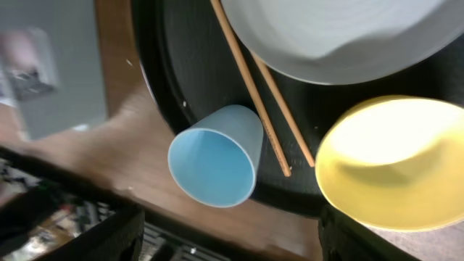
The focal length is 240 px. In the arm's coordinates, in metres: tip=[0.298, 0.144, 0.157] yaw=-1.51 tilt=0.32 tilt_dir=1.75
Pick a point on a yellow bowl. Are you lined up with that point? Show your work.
Yellow bowl: pixel (390, 159)
Spot straight below the gripper: (281, 96)
Gap right in the image ~ 0.110 m
Gap up in the image ~ -0.053 m
Image right, in the arm's axes = (cos(yaw), sin(yaw)) = (cos(-1.51), sin(-1.51)) = (0.061, -0.998)
Image up, in the arm's axes = (-sin(yaw), cos(yaw)) = (0.998, 0.061)
Move = gap right * image right + gap up * image up = 0.110 * (0.061, -0.998) + (-0.053) * (0.998, 0.061) = (-0.046, -0.113) m
Goal = tip + move = (0.298, 0.144) + (-0.046, -0.113) = (0.252, 0.031) m
Length of the move = sqrt((-0.046)**2 + (-0.113)**2) = 0.122 m
Lined up (within 0.02 m)? 0.122 >= 0.02, so no
